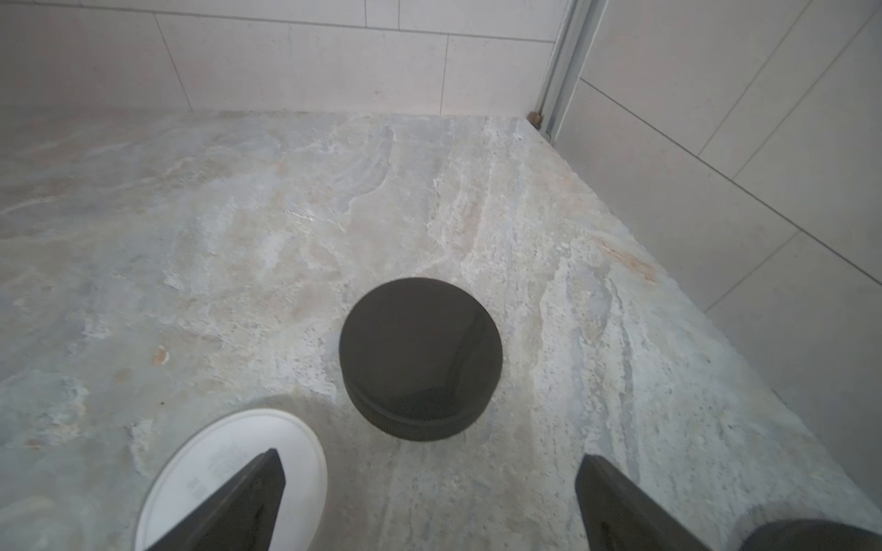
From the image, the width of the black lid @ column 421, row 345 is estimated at 8.3 cm.
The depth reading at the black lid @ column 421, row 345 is 16.3 cm.
